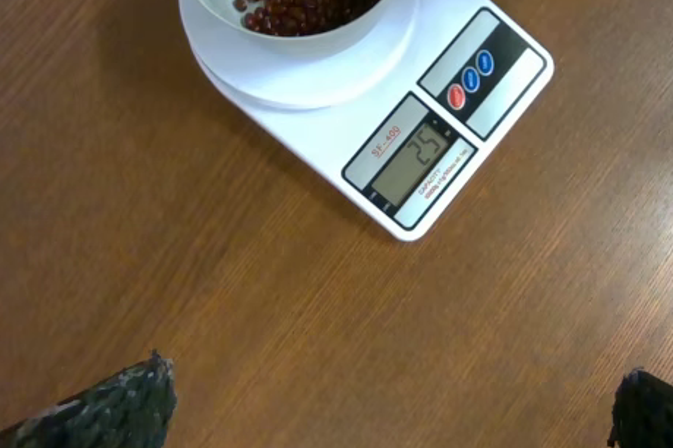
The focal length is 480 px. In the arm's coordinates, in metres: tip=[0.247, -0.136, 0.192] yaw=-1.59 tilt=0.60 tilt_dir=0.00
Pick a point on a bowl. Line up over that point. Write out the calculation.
Bowl: pixel (310, 46)
Spot straight below the gripper: (402, 325)
Offset right in the image ≈ -0.049 m
Offset up in the image ≈ 0.144 m
Image right, in the arm's axes = (cos(yaw), sin(yaw)) = (cos(-1.59), sin(-1.59)) = (-0.019, -1.000)
Image up, in the arm's axes = (-sin(yaw), cos(yaw)) = (1.000, -0.019)
Move = offset right · image right + offset up · image up = -0.049 · (-0.019, -1.000) + 0.144 · (1.000, -0.019) = (0.145, 0.046) m
Target = tip + move = (0.247, -0.136) + (0.145, 0.046) = (0.392, -0.090) m
Length of the move = √(0.145² + 0.046²) = 0.152 m
Lined up already (within 0.02 m)? 0.152 ≥ 0.02, so no
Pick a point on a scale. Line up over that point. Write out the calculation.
Scale: pixel (395, 112)
Spot straight below the gripper: (402, 325)
Offset right in the image ≈ -0.005 m
Offset up in the image ≈ 0.129 m
Image right, in the arm's axes = (cos(yaw), sin(yaw)) = (cos(-1.59), sin(-1.59)) = (-0.019, -1.000)
Image up, in the arm's axes = (-sin(yaw), cos(yaw)) = (1.000, -0.019)
Move = offset right · image right + offset up · image up = -0.005 · (-0.019, -1.000) + 0.129 · (1.000, -0.019) = (0.129, 0.003) m
Target = tip + move = (0.247, -0.136) + (0.129, 0.003) = (0.376, -0.133) m
Length of the move = √(0.129² + 0.003²) = 0.129 m
Lined up already (within 0.02 m)? 0.129 ≥ 0.02, so no
